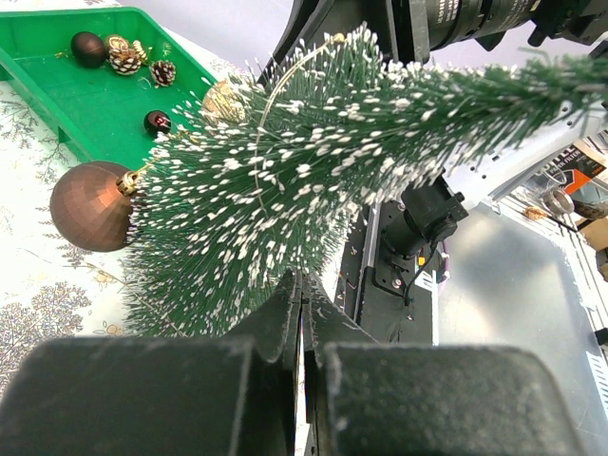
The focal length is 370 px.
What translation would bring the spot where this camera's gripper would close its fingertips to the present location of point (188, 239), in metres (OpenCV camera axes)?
(-0.047, -0.016, 0.007)

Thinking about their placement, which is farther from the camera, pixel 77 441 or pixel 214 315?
pixel 214 315

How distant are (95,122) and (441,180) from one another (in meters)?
0.49

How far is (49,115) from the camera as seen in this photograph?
43.1 cm

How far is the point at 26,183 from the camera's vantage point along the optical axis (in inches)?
16.71

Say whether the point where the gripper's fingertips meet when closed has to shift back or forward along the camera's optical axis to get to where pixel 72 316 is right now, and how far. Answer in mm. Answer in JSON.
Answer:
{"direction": "forward", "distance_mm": 217}

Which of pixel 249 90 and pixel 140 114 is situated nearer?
pixel 249 90

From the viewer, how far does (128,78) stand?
0.59m

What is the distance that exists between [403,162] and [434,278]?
54.4 centimetres

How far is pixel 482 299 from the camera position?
2.102ft

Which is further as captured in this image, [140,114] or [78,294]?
[140,114]

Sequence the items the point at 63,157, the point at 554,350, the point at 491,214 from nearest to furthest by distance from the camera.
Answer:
the point at 63,157
the point at 554,350
the point at 491,214

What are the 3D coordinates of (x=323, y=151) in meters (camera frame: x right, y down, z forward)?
(0.006, -0.026, 0.120)

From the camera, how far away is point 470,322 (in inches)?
23.44

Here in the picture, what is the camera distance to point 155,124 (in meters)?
0.52

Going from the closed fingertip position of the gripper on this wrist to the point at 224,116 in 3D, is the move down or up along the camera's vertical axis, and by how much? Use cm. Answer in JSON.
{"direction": "up", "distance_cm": 6.1}

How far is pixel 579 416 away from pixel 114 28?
0.74 m

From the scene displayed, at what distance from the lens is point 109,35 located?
1.925 feet

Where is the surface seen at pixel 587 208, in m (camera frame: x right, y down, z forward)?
(1.081, -0.088, 1.402)

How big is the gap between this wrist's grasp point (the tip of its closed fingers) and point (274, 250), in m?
0.02

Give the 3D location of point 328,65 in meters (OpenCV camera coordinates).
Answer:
(0.007, -0.052, 0.115)

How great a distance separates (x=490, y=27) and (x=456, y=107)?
181mm

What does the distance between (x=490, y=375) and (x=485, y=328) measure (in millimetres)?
653

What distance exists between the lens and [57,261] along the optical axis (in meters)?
0.39

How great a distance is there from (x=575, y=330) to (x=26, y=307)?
869 millimetres

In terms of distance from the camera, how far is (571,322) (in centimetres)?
71.2

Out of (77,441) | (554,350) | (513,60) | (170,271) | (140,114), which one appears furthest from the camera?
(513,60)
